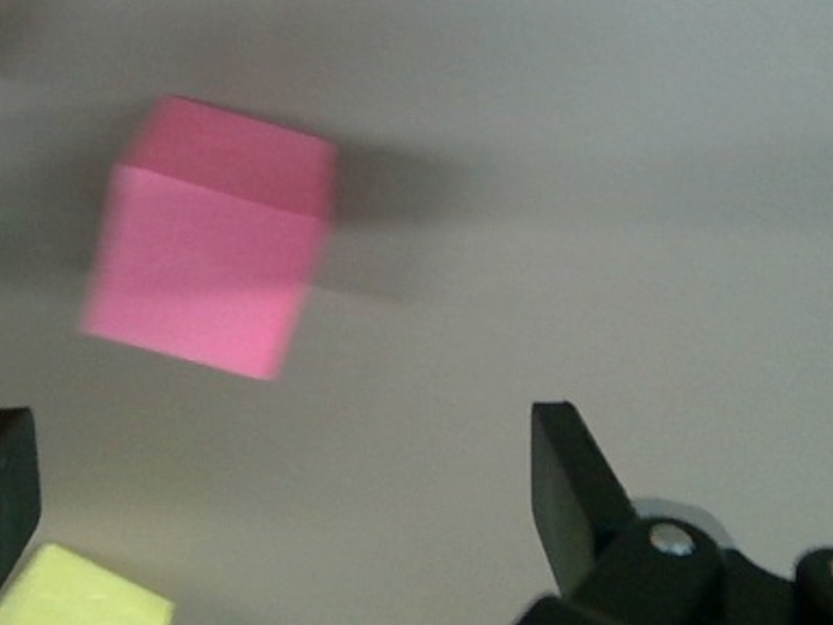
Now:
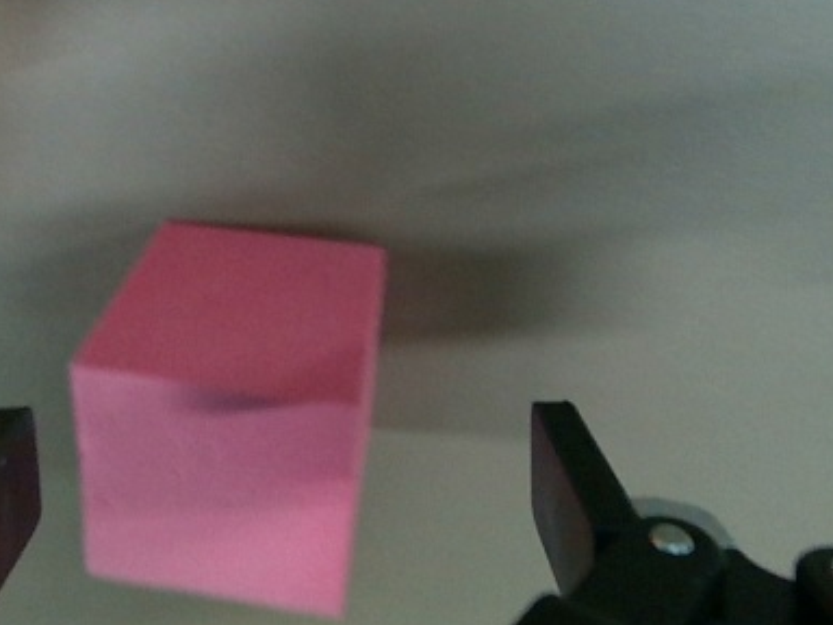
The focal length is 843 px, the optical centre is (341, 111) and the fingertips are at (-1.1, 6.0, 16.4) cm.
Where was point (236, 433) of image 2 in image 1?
[227, 230]
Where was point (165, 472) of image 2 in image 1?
[166, 253]
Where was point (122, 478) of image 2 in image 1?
[131, 254]
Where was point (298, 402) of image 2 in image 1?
[278, 211]
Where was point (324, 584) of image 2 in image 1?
[262, 357]
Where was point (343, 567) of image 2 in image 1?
[278, 346]
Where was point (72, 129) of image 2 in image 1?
[111, 14]
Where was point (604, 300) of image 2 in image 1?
[500, 202]
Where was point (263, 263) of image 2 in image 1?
[247, 134]
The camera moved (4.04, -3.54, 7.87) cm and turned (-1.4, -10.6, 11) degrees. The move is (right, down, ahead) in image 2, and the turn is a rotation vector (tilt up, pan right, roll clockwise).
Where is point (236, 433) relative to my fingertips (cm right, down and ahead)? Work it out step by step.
Match in image 1: (227, 230)
Lens distortion: small
With the camera's turn undone = (227, 230) rotated by (1.4, 10.6, -11) degrees = (405, 213)
Parallax in y = 213 - 433 = -220 px
Pixels from centre = 213 - 111 = 102 px
Depth = (focal length × move down - pixels from centre × move ahead) / parallax = (843 × (-3.54) - 102 × 7.87) / (-220) = (-2984.22 - 802.74) / (-220) = -3786.96 / (-220) = 17.2 cm
Right of the camera = (x - centre x) × depth / focal length = (236 - 341) × 17.2 / 843 = -2.1 cm
Down from the camera = (y - centre y) × depth / focal length = (433 - 111) × 17.2 / 843 = 6.6 cm
From the fingertips = (right, down, depth) - fingertips = (-2.1, 6.6, 17.2) - (-1.1, 6.0, 16.4) = (-1.0, 0.6, 0.8) cm
Between the fingers? maybe
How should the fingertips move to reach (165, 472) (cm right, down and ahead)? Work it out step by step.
Match in image 1: (166, 253)
Lens distortion: small
With the camera's turn undone = (166, 253) rotated by (1.4, 10.6, -11) degrees = (351, 245)
Parallax in y = 245 - 472 = -227 px
Pixels from centre = 245 - 111 = 134 px
Depth = (focal length × move down - pixels from centre × move ahead) / parallax = (843 × (-3.54) - 134 × 7.87) / (-227) = (-2984.22 - 1054.58) / (-227) = -4038.8 / (-227) = 17.8 cm
Right of the camera = (x - centre x) × depth / focal length = (165 - 341) × 17.8 / 843 = -3.7 cm
Down from the camera = (y - centre y) × depth / focal length = (472 - 111) × 17.8 / 843 = 7.6 cm
From the fingertips = (right, down, depth) - fingertips = (-3.7, 7.6, 17.8) - (-1.1, 6.0, 16.4) = (-2.6, 1.6, 1.4) cm
Between the fingers? no
